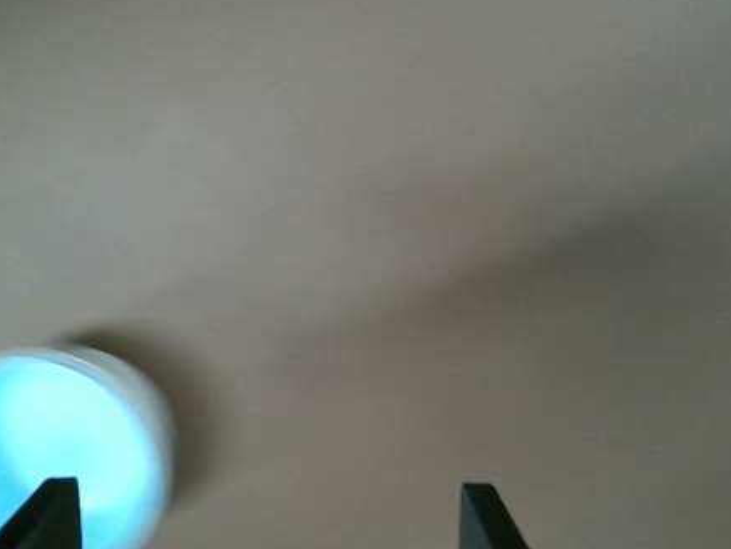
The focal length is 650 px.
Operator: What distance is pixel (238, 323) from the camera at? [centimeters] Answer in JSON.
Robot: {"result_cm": 36.5}
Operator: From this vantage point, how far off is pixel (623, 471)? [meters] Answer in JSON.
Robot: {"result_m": 0.379}
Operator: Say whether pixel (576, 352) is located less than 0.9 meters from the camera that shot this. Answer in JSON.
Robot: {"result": true}
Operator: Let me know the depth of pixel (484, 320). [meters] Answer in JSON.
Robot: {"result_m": 0.363}
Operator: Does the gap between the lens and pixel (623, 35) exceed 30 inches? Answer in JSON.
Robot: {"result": false}
